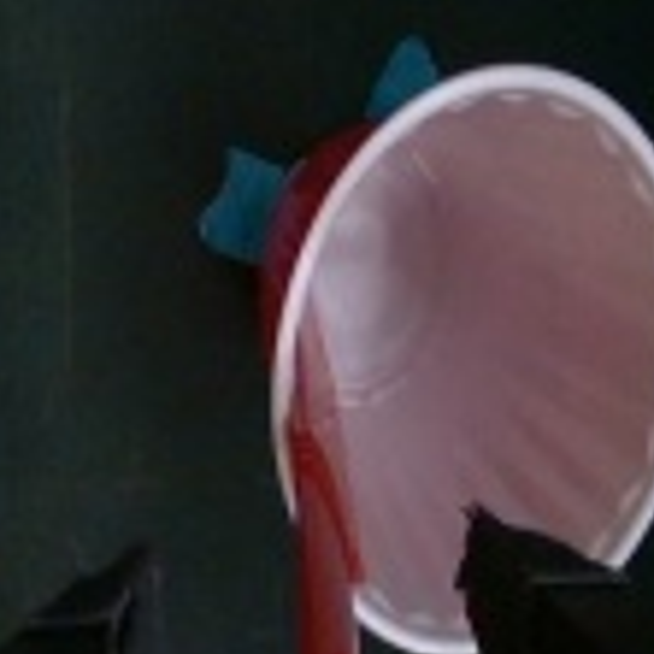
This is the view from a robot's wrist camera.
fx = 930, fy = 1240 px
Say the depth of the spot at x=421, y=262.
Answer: Approx. 0.320 m.
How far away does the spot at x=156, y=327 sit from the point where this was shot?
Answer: Approx. 0.292 m.
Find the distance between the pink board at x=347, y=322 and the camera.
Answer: I can't spot any pink board.
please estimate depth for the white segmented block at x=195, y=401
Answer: The camera can't see the white segmented block from here.
